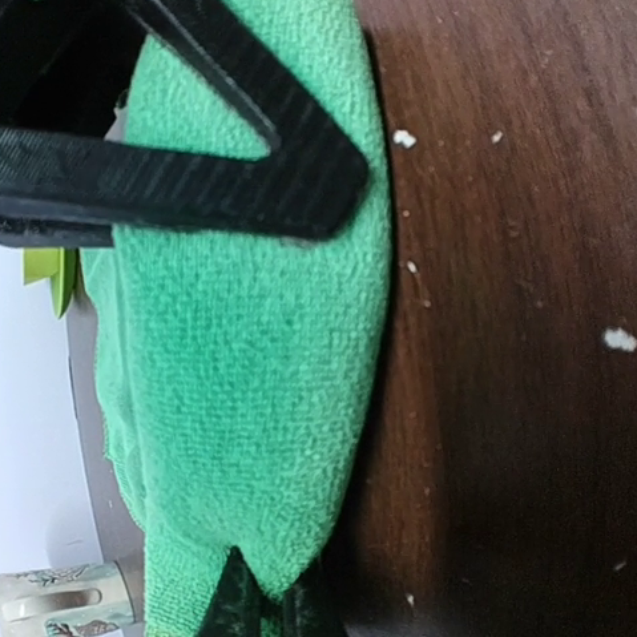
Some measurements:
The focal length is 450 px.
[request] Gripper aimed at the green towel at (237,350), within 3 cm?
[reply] no
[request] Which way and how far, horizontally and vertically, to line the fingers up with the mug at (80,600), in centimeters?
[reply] Roughly 18.4 cm left and 29.6 cm down.
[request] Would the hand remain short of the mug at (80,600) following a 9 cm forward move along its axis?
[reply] yes
